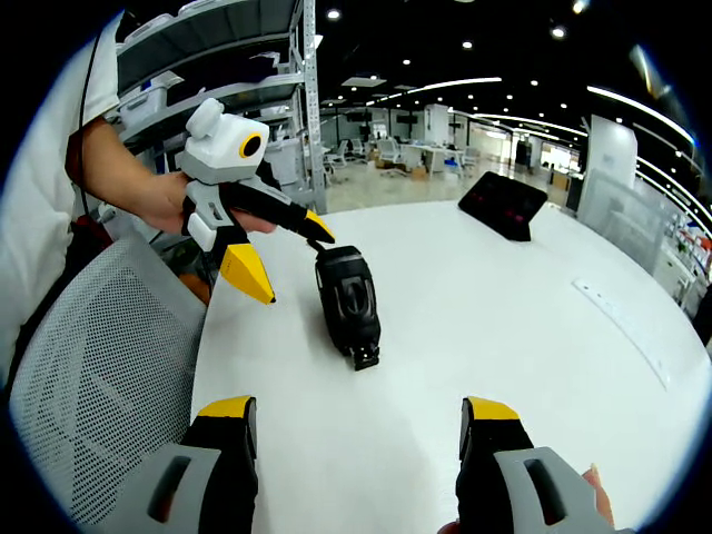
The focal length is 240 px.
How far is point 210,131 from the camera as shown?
0.140 m

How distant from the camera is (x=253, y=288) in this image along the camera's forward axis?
0.460ft

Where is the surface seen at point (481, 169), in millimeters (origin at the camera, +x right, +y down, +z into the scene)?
(2627, -2434, 4192)

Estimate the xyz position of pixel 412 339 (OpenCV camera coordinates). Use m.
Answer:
(0.055, 0.060, 0.236)

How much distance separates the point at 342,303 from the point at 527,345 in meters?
0.206

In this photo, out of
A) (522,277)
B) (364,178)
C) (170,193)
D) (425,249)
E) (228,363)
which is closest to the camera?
(170,193)

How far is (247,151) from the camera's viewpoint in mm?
171

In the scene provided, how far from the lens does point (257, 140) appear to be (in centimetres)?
17.1

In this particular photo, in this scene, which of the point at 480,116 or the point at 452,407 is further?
the point at 480,116

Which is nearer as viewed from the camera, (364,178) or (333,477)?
(333,477)

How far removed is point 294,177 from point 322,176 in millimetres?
278

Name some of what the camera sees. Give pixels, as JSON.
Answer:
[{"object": "grey mesh chair", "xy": [101, 368]}]

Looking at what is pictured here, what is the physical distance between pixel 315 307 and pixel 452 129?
6313 mm

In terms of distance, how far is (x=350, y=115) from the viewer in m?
4.889

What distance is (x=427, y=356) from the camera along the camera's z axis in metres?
0.214

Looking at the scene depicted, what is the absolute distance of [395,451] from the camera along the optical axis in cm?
14.1

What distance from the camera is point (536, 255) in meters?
0.355

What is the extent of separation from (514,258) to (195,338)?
20.32 inches
